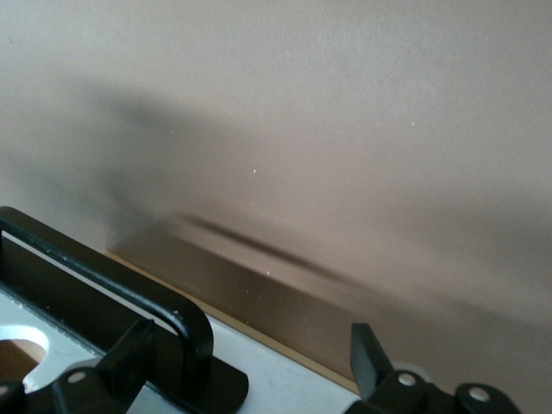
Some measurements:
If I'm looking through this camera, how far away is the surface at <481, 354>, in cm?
23.4 centimeters
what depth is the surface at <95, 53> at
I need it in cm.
32.9 centimeters
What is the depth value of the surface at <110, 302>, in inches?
8.6 inches
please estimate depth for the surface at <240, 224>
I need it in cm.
29.7 centimeters
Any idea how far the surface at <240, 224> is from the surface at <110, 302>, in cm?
11.9 centimeters
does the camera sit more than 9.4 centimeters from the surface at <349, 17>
Yes
